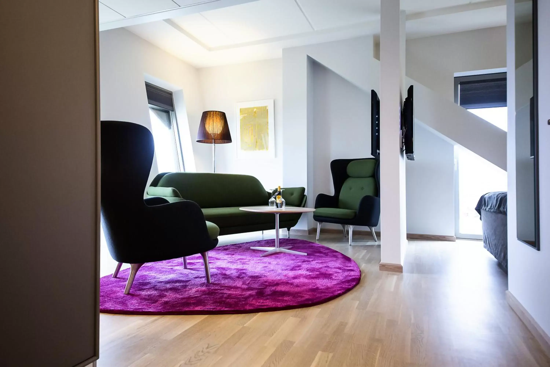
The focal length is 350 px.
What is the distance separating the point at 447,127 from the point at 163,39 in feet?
12.9

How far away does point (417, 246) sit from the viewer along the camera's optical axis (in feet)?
13.7

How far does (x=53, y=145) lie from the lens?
104 centimetres

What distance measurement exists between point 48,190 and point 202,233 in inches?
53.7

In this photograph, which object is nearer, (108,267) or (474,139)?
(108,267)

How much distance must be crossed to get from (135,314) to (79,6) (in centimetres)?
152

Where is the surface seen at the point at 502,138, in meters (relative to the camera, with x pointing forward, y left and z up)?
(3.93, -2.57, 0.51)

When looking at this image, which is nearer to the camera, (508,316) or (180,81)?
(508,316)

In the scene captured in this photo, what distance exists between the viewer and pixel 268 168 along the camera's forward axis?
5625 millimetres

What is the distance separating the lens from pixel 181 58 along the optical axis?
221 inches

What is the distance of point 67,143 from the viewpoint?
3.53 ft

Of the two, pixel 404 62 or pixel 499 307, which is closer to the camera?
pixel 499 307

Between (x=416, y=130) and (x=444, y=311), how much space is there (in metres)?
3.38

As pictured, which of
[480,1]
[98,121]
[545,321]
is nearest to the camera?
[98,121]

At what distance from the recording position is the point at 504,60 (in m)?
4.50

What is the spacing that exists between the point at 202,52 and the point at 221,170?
190 cm

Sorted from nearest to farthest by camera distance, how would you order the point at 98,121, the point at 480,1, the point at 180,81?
the point at 98,121 < the point at 480,1 < the point at 180,81

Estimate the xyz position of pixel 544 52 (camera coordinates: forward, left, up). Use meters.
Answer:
(1.58, -1.23, 0.60)

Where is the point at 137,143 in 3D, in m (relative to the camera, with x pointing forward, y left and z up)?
(2.04, 0.81, 0.24)

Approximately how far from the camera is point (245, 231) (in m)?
4.03

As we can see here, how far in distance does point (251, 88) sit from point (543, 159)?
471 centimetres

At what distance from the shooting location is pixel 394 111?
9.70ft

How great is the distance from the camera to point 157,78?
16.6ft
